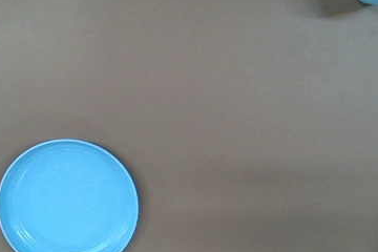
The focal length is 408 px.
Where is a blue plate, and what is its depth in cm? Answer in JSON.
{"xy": [68, 205], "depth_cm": 59.2}
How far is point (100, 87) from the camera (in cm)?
56.6
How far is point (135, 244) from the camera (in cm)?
60.9
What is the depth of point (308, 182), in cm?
60.0
